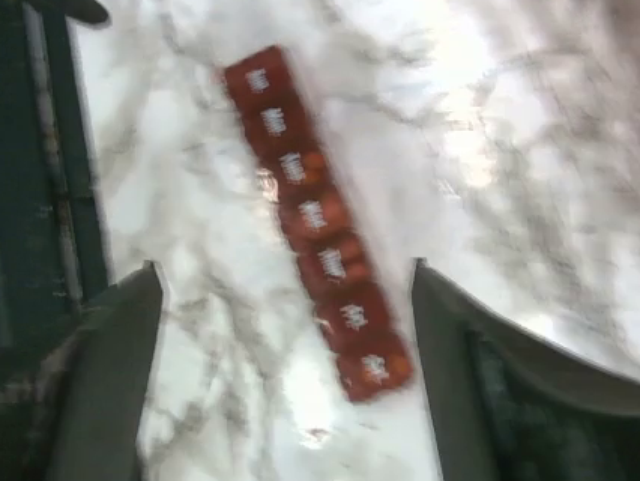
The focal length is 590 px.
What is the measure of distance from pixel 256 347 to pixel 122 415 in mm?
230

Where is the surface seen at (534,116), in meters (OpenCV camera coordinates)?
(0.117, -0.068, 0.320)

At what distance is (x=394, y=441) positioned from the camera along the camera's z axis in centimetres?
32.9

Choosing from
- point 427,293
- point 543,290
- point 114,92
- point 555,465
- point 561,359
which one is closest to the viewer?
point 555,465

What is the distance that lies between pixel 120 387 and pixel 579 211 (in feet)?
0.878

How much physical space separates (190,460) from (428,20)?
0.292 meters

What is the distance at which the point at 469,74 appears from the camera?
1.075 ft

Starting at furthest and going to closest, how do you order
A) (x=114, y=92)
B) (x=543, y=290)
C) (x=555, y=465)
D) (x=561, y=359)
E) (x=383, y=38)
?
1. (x=114, y=92)
2. (x=383, y=38)
3. (x=543, y=290)
4. (x=561, y=359)
5. (x=555, y=465)

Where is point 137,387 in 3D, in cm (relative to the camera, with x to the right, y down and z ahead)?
(-4.0, 3.2, 12.9)

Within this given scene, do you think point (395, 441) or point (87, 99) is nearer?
point (395, 441)

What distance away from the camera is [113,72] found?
37.4cm

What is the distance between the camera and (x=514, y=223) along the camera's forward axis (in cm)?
32.0

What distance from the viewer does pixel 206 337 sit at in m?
0.354

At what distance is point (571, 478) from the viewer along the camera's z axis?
0.063m

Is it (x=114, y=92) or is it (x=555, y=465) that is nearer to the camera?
(x=555, y=465)

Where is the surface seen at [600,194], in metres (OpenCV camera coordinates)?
(0.148, -0.024, 0.311)

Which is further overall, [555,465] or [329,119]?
[329,119]

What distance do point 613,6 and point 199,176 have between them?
25.3 cm

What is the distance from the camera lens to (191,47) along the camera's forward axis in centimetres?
36.3

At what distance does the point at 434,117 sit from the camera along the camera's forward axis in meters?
0.331

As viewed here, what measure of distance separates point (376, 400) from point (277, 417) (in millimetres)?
58

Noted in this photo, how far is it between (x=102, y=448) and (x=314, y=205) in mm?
223

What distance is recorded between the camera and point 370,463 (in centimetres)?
33.1
